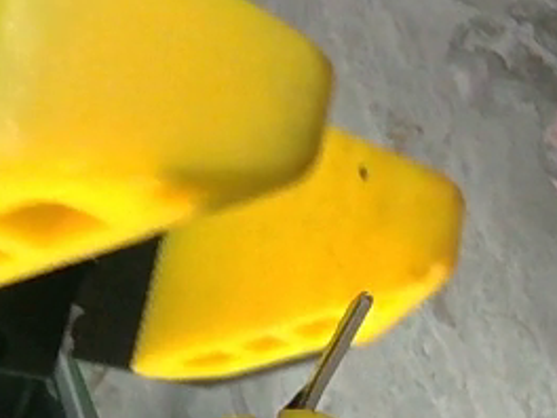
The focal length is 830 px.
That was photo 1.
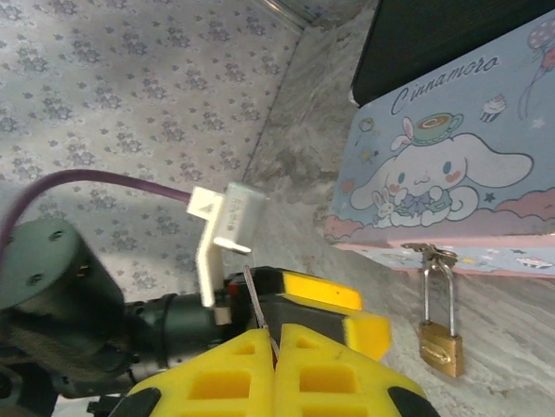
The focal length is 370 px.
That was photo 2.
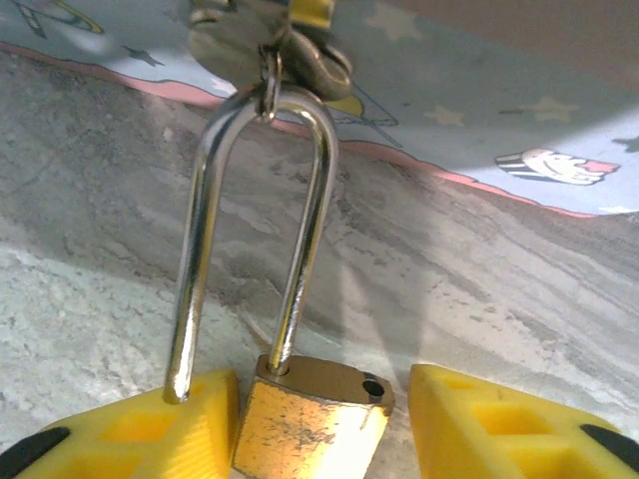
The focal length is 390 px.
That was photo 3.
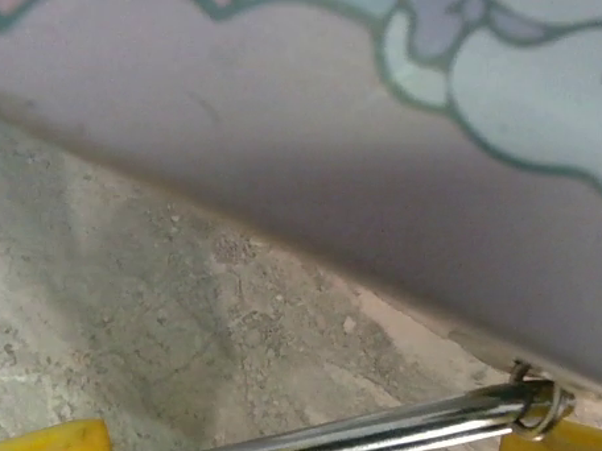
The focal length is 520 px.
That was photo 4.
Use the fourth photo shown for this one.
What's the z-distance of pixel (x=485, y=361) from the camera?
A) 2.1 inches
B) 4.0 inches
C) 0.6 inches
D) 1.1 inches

B

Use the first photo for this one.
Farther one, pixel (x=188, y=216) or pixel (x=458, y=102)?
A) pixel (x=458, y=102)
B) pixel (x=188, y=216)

A

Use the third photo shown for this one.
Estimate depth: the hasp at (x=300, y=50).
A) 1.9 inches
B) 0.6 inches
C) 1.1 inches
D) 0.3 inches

A

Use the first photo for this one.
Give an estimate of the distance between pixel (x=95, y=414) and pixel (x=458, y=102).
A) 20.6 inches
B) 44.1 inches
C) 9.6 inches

C

